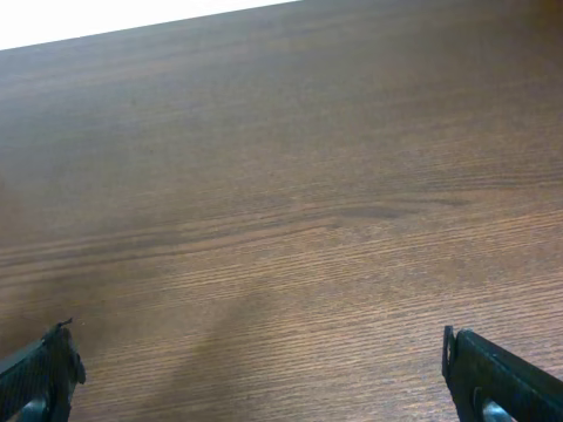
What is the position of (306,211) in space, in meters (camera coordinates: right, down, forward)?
(0.019, 0.000, 0.288)

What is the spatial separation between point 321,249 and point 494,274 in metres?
0.109

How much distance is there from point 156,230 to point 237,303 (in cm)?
9.0

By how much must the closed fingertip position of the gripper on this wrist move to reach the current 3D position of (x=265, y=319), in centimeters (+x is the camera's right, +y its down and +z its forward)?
(-0.5, 3.2, 13.8)

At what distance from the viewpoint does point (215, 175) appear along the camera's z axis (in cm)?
32.0

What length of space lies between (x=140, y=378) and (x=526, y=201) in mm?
287

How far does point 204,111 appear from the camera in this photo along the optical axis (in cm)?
38.2

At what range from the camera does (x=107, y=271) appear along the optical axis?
0.859ft

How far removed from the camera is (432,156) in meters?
0.320

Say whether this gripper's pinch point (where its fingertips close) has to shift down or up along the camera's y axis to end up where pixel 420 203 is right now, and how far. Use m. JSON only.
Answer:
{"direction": "up", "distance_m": 0.040}

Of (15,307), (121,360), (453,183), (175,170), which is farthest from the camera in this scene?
(175,170)

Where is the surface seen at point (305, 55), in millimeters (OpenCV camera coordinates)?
(28, -182, 445)

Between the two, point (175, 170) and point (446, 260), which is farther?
point (175, 170)

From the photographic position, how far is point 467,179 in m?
0.300

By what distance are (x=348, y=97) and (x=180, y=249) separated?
0.228m

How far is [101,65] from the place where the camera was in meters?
0.465

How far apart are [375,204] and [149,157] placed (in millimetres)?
203

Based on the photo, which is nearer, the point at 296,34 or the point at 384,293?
the point at 384,293

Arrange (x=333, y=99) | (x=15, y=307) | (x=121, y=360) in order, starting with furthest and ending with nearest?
(x=333, y=99) > (x=15, y=307) > (x=121, y=360)

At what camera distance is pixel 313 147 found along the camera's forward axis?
1.102ft

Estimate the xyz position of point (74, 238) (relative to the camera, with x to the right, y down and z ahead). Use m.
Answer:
(-0.158, 0.021, 0.283)

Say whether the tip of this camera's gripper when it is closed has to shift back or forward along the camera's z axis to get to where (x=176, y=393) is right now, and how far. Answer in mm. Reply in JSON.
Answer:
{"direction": "forward", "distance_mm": 112}

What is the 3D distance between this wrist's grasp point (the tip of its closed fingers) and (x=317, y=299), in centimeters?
14.9

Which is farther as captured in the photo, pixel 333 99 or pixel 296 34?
pixel 296 34

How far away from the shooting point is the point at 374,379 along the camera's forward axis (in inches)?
8.16

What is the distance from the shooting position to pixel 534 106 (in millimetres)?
356

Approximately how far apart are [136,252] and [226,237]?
0.218 feet
